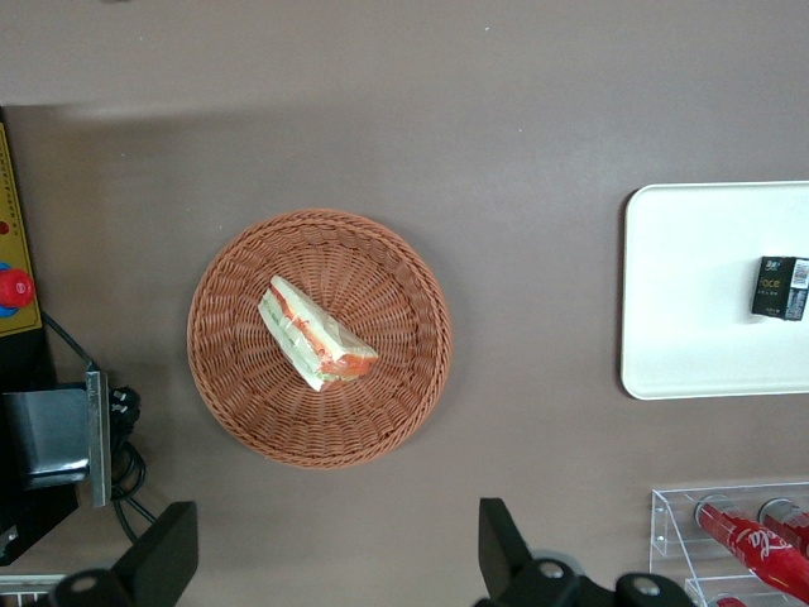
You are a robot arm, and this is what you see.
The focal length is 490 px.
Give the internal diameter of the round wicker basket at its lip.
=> about 0.272 meters
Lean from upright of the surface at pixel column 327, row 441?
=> about 39°
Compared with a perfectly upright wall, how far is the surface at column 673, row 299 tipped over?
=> about 90°
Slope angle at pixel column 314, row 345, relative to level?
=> about 40°
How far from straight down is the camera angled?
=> about 7°
